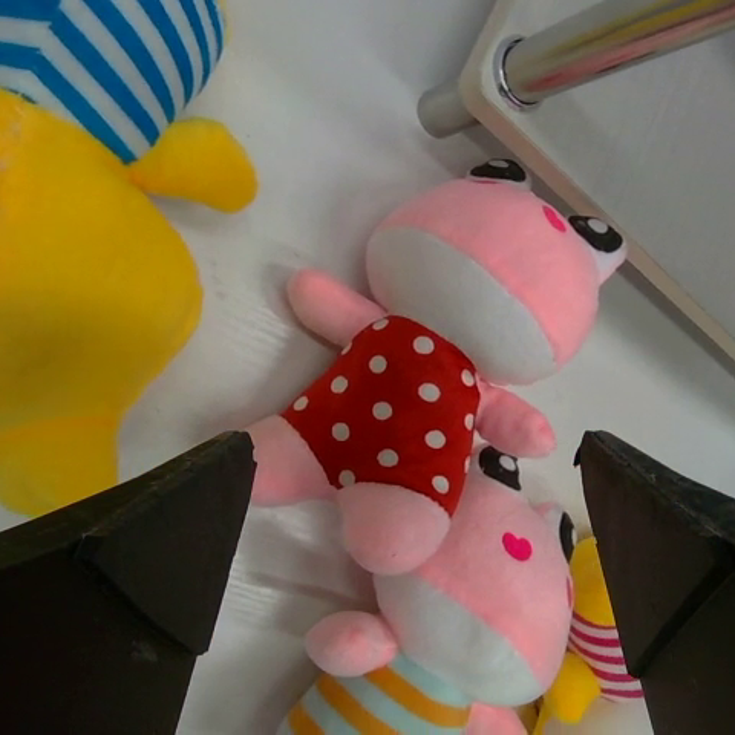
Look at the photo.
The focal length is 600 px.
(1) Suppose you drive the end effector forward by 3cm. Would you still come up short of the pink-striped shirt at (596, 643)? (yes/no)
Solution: No.
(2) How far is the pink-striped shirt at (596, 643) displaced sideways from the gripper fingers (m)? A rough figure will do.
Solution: Right: 0.10m.
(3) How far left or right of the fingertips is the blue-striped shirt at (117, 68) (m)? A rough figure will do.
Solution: Left: 0.08m.
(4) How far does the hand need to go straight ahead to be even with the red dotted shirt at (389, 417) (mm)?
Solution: 58mm.
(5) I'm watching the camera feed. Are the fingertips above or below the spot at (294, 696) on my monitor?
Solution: Above.
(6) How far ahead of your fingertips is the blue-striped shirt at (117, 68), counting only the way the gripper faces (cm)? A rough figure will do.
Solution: 9cm.
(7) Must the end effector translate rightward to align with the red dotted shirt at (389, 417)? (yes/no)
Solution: No.
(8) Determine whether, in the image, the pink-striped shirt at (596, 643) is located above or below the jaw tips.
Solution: Below.
